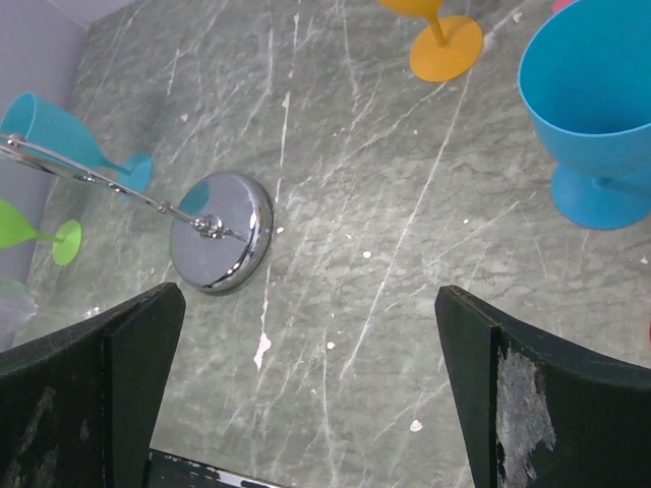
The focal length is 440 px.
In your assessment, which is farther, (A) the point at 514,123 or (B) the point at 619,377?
(A) the point at 514,123

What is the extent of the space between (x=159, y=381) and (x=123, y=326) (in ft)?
0.099

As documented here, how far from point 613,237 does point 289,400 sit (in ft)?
1.041

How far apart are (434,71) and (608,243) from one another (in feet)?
0.754

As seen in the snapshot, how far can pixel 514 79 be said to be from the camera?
15.78 inches

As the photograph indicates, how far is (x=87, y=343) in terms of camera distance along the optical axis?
93 mm

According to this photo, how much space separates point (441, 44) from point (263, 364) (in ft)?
1.223

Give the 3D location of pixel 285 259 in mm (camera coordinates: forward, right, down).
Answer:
(479, -43, 17)

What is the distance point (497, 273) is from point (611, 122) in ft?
0.455

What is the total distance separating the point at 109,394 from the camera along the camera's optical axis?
10.0cm

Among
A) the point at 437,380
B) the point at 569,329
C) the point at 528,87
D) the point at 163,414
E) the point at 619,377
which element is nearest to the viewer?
the point at 619,377

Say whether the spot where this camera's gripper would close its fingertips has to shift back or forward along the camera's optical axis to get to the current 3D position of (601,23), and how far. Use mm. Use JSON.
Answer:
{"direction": "forward", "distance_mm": 84}

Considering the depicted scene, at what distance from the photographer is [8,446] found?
0.068 meters

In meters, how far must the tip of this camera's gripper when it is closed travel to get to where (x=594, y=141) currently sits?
0.163

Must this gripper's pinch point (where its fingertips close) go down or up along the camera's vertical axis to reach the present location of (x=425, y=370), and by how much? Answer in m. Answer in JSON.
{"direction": "down", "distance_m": 0.090}

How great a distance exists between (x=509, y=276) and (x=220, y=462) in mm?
343

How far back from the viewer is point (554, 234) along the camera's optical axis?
353 mm

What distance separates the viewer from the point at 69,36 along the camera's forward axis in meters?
0.842

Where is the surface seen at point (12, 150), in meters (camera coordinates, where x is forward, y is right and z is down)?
(0.308, -0.221, -0.066)

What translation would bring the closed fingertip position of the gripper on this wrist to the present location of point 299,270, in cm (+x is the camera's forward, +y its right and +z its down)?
(31.7, -2.2, 1.0)

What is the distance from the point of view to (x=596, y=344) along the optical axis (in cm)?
32.2

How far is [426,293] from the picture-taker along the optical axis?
39.3 cm

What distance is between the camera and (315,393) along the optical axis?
16.64 inches

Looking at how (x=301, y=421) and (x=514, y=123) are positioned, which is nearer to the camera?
(x=514, y=123)

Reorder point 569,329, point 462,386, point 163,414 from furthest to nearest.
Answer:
point 163,414
point 569,329
point 462,386

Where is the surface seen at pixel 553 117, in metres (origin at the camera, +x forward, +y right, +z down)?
(0.273, 0.142, -0.079)

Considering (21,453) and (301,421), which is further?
(301,421)
